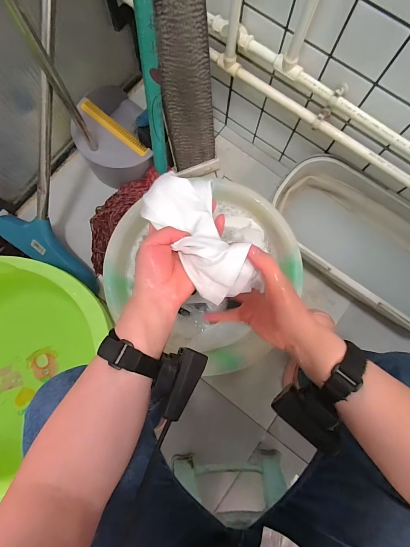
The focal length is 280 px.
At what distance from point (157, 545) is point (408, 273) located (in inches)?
32.38

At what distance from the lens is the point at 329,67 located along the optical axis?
54.0 cm

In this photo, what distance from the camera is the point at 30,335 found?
752 millimetres

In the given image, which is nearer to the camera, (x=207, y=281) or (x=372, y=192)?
(x=207, y=281)

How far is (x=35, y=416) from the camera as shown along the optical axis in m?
0.308

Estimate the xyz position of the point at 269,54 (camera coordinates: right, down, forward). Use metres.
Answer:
(0.127, -0.429, 0.559)

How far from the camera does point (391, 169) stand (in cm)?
58.8

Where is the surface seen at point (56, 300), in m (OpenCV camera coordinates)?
(-0.401, 0.073, 0.766)

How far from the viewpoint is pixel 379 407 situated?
0.263 metres

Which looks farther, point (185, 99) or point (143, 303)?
point (185, 99)

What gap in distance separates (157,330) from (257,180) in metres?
0.657

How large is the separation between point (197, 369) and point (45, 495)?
0.519ft

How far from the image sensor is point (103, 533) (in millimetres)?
314

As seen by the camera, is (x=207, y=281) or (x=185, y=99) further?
(x=185, y=99)

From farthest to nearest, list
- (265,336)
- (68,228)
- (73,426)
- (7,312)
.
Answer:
(68,228) → (7,312) → (265,336) → (73,426)

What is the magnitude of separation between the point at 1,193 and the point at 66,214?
155 mm

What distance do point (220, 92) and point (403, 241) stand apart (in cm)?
64.2

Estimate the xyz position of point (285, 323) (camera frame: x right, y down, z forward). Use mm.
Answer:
(85, 53, 301)

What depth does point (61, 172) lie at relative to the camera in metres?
0.811

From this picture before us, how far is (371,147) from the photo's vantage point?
0.619 meters

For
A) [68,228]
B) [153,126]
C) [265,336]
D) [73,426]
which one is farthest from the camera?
[68,228]

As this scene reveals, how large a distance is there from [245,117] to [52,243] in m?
0.618

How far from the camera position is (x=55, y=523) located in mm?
212
